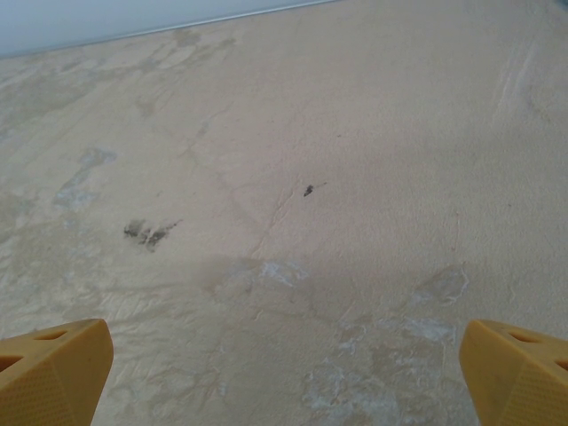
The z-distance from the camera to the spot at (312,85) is 274 mm.
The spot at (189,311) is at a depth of 171 mm.
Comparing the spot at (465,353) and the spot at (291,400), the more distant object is the spot at (291,400).
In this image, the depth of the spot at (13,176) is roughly 258 mm.
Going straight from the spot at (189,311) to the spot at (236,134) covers 132 mm.
